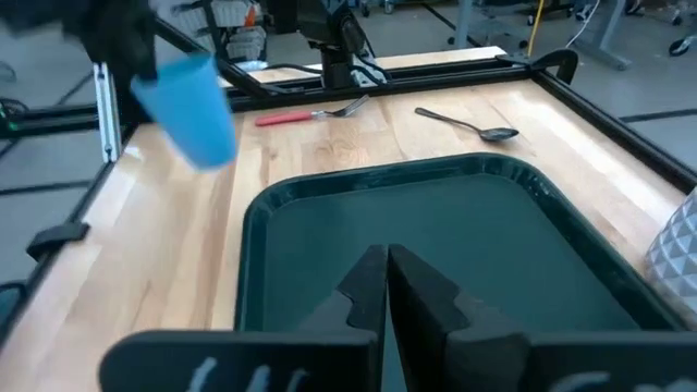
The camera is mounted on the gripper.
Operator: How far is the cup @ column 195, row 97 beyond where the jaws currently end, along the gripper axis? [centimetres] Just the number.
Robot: 24.2
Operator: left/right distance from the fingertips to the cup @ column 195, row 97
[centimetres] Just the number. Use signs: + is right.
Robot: -15.5
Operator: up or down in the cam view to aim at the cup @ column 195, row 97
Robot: up
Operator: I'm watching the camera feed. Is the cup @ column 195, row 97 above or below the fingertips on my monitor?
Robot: above
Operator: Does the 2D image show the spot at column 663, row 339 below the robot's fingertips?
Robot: yes
